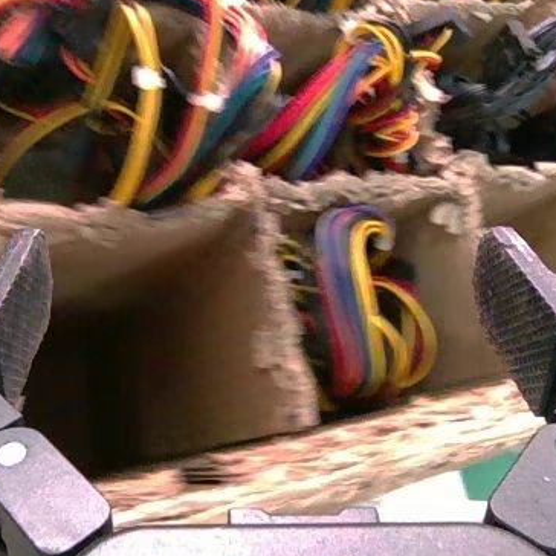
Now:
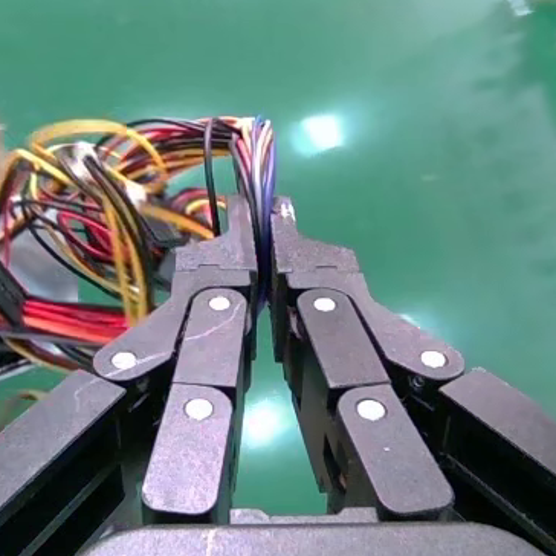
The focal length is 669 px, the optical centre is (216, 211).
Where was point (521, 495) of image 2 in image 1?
on the gripper
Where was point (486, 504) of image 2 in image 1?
on the gripper
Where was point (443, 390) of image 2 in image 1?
on the gripper
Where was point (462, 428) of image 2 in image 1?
on the gripper
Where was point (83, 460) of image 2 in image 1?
on the gripper
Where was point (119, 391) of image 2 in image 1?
on the gripper
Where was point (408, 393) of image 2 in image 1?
on the gripper
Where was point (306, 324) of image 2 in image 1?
on the gripper
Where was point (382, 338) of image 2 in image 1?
on the gripper
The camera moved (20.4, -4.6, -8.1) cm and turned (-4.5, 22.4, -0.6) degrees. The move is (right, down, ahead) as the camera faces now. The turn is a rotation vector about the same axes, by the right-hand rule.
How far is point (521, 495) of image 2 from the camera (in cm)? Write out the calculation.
Same point in image 1: it moves with the camera, so can't triangulate
Estimated depth ≈ 8.5 cm
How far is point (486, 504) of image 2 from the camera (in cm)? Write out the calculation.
Same point in image 1: it moves with the camera, so can't triangulate
Estimated depth ≈ 9.0 cm
